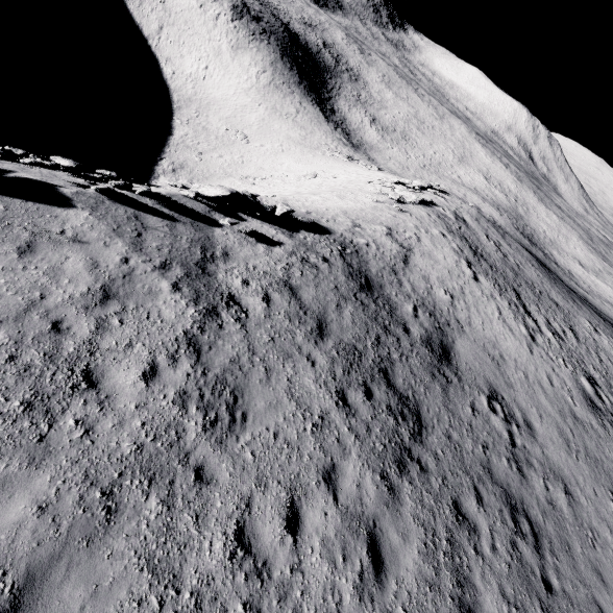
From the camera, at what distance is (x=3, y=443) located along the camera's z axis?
5300 millimetres

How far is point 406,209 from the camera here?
1001 inches

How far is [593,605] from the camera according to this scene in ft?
28.6

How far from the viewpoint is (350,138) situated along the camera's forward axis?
72405 millimetres

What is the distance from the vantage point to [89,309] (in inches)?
293

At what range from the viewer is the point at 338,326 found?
11.0 meters

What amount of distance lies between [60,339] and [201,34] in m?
79.9

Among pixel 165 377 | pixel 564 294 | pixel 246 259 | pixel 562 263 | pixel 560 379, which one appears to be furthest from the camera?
pixel 562 263

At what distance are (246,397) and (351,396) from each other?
311 cm

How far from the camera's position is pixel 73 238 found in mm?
8555

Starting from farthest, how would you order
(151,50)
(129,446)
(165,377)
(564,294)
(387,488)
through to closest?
(151,50), (564,294), (387,488), (165,377), (129,446)

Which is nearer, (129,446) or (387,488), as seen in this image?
(129,446)

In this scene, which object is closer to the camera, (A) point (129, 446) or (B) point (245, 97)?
(A) point (129, 446)

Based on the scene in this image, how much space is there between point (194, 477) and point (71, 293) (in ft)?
15.8

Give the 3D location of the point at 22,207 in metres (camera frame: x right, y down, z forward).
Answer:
(-7.00, -2.44, 8.42)

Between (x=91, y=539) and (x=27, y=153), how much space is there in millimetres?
15314

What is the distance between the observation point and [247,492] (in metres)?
6.50

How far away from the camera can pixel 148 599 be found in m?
4.95

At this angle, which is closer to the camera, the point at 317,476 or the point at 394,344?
the point at 317,476

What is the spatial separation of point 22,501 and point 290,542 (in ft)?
14.2

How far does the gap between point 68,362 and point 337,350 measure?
21.8 ft

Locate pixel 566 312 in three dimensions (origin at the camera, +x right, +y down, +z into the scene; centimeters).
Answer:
(2060, 45, 2578)

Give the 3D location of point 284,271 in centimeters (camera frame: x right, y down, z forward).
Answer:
(-77, -123, 1177)
